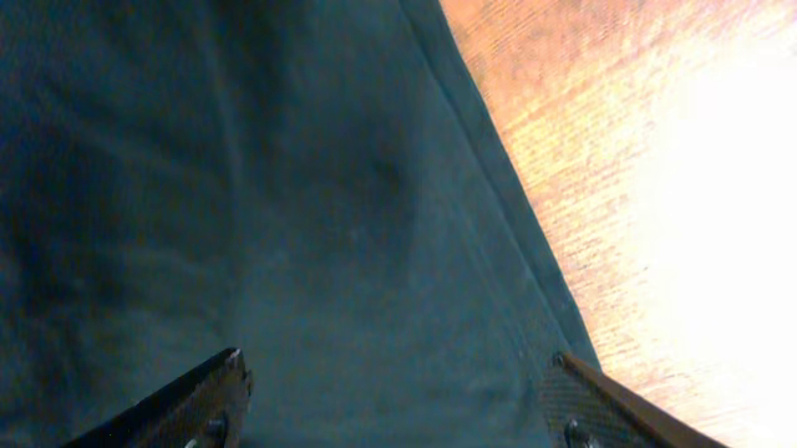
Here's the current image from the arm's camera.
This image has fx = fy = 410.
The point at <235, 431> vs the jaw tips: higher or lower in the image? lower
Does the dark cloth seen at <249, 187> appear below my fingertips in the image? no
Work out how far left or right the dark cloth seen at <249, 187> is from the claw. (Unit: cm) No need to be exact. left by 8 cm
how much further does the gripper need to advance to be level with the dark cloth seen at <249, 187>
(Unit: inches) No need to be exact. around 5 in
